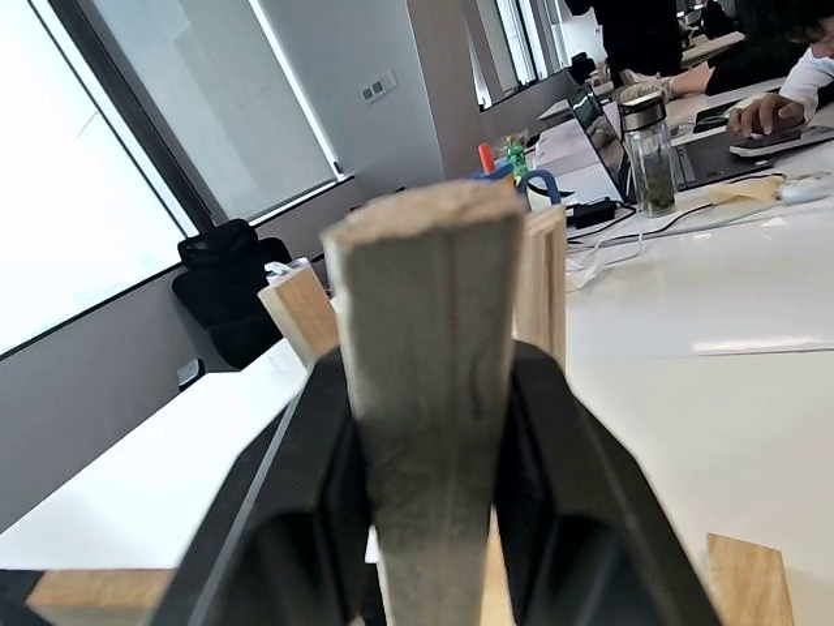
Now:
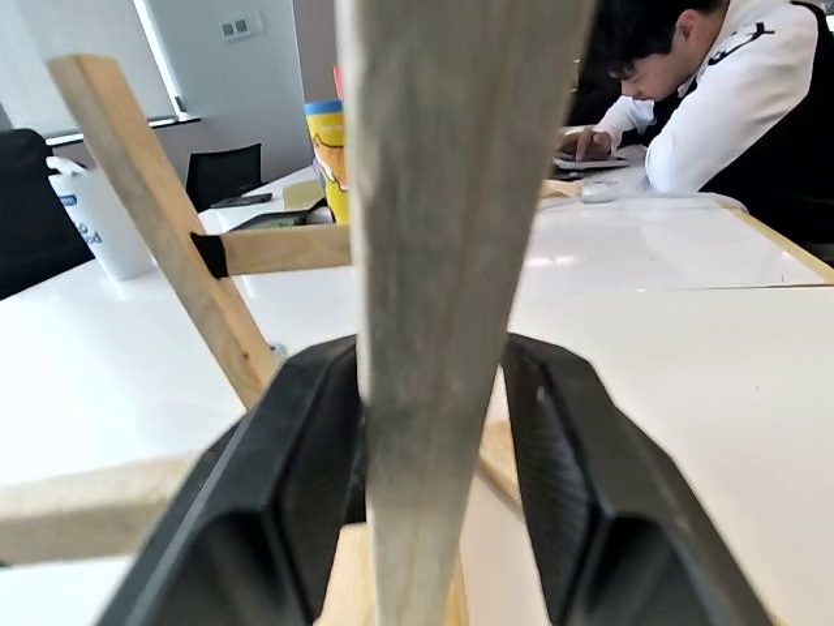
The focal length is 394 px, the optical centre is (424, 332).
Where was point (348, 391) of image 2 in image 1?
on the gripper
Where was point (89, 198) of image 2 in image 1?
hidden
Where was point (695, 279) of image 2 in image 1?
out of view
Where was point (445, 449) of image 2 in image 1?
moved
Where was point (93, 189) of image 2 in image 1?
hidden
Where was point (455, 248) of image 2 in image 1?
moved
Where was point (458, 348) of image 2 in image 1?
moved
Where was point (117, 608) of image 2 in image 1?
on the gripper
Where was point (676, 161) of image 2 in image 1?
out of view
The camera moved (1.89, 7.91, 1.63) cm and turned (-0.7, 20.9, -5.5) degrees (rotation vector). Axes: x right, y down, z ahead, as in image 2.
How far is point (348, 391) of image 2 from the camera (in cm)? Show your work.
In image 1: it moves with the camera, so can't triangulate
Depth ≈ 8.3 cm
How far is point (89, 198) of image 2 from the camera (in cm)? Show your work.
In image 1: hidden, so can't triangulate
Depth ≈ 61.4 cm
